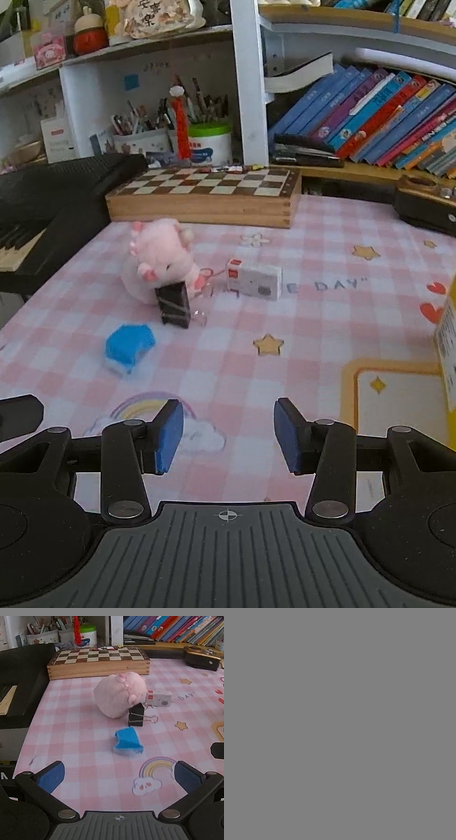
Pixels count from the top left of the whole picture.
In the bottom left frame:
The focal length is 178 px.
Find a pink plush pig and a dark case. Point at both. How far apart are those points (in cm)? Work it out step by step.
Pink plush pig: pixel (119, 695), depth ≈ 27.9 cm
Dark case: pixel (202, 660), depth ≈ 53.6 cm
Offset in the image plane ≈ 33.2 cm
Depth offset = 53.6 - 27.9 = 25.7 cm
Total distance = √(offset in the image plane² + depth offset²) = √(33.2² + 25.7²) = 42.0 cm
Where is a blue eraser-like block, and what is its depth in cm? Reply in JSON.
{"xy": [127, 741], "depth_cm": 26.5}
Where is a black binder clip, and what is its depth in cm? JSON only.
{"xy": [136, 717], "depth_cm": 31.4}
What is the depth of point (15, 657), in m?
0.494
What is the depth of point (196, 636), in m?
0.655
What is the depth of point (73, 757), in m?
0.270
